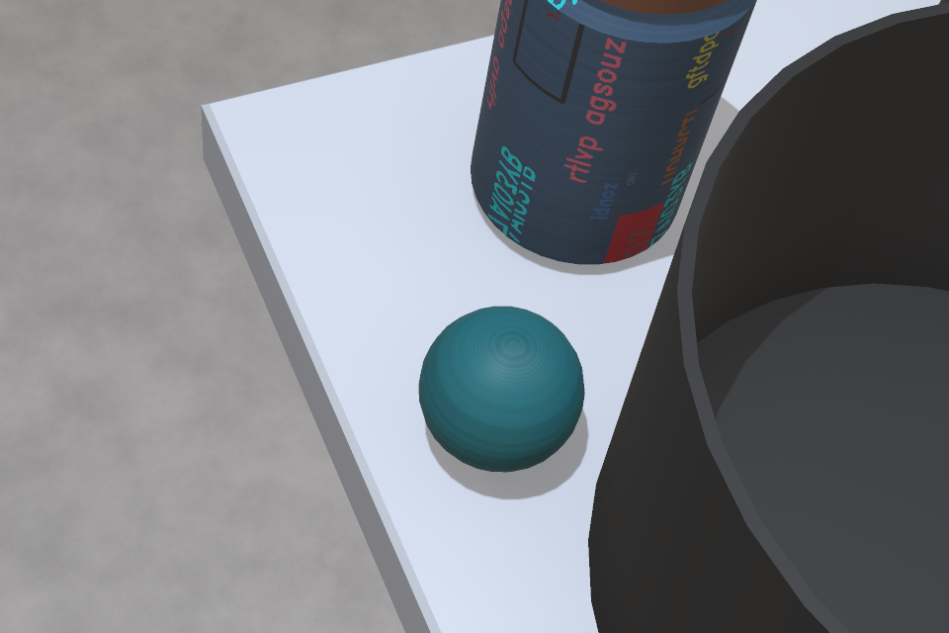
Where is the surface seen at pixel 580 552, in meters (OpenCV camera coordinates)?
(0.027, 0.061, 0.404)

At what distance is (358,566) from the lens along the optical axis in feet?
3.884

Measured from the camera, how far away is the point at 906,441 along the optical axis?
0.430m

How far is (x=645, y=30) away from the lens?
0.370m

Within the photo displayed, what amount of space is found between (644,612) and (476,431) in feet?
0.209

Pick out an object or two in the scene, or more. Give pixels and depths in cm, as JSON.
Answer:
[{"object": "ball", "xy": [501, 389], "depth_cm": 38.1}]

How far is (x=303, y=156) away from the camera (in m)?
0.464

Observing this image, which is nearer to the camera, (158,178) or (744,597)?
(744,597)

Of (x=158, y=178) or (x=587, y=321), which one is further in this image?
(x=158, y=178)

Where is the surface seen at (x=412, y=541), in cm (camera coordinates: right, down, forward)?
(-1.6, 5.8, 40.0)

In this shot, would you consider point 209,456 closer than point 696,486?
No

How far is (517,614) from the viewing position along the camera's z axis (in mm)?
392

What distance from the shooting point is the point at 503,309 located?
0.397 m

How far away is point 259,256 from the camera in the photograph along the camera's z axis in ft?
1.493

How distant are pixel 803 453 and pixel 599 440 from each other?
2.18 inches

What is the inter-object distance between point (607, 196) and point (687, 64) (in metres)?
0.052

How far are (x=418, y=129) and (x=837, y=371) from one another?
14.4 cm

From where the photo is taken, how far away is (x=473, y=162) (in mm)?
456
